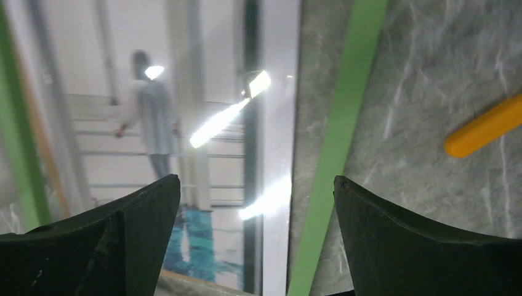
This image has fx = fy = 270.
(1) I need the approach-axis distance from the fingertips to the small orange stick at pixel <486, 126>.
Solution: 1.8 in.
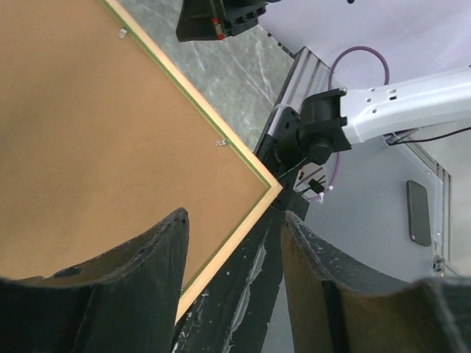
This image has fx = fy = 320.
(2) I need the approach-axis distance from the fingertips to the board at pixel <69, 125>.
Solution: 8.1 in.
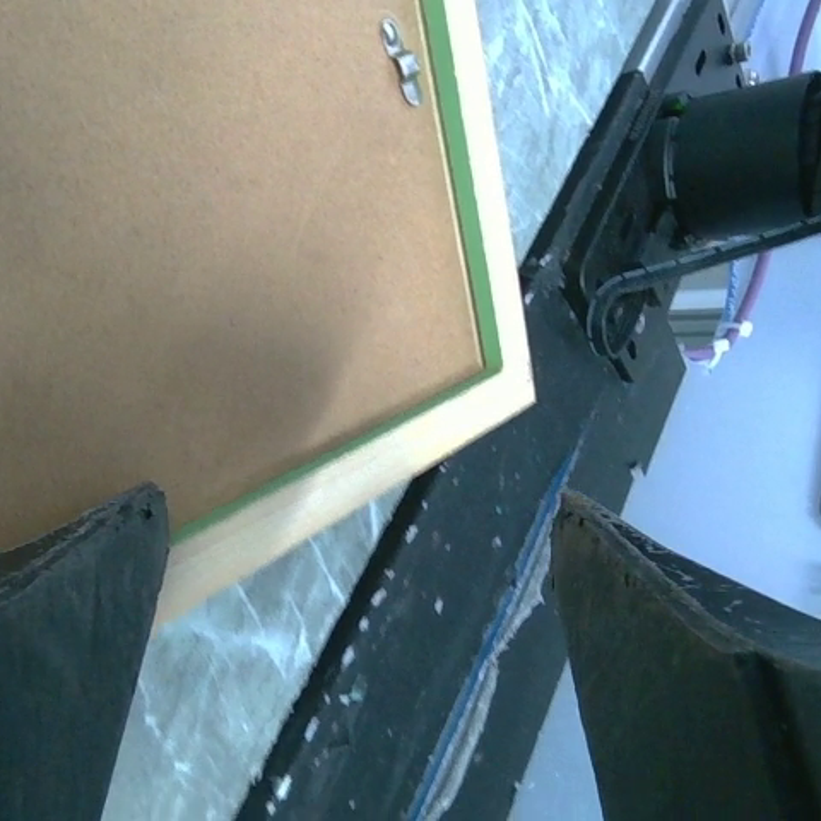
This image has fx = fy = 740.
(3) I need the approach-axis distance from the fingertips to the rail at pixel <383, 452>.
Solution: 1.4 in.
